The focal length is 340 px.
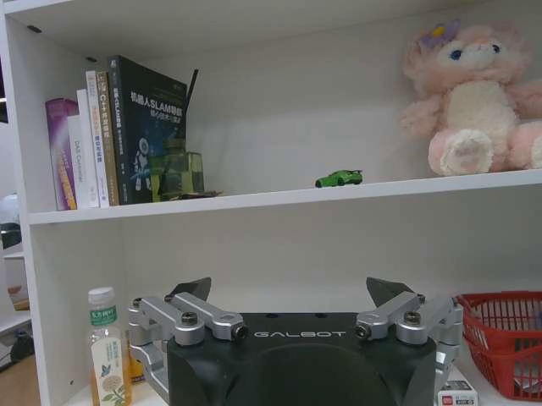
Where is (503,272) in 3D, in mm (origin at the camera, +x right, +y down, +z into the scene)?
(448, 129, 637)

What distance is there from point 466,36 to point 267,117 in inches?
14.88

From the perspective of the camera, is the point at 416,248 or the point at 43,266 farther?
the point at 416,248

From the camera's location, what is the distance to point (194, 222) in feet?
2.47

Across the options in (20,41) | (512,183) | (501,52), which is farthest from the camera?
(20,41)

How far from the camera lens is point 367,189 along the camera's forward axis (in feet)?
1.46

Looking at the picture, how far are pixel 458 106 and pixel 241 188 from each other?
0.43 metres

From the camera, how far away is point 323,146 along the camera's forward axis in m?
0.69

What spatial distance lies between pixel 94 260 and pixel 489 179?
2.364 feet

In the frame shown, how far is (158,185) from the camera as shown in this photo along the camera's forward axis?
633 millimetres

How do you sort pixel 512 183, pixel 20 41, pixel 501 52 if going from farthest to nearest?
pixel 20 41
pixel 501 52
pixel 512 183

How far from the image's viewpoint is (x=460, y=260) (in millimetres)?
650

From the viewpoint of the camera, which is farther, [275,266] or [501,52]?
[275,266]

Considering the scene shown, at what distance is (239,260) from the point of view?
2.421 feet

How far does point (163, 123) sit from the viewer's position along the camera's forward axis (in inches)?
26.46

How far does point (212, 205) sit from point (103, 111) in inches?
10.81

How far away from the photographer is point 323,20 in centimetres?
63.4

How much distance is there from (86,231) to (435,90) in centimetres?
71.3

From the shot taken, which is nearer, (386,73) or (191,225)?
(386,73)

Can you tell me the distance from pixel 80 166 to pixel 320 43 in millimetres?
521

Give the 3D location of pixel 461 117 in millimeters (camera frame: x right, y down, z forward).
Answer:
(296, -140, 517)

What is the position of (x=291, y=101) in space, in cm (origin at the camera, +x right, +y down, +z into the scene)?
(4.1, -21.9, 69.6)

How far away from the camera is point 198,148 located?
2.442 feet
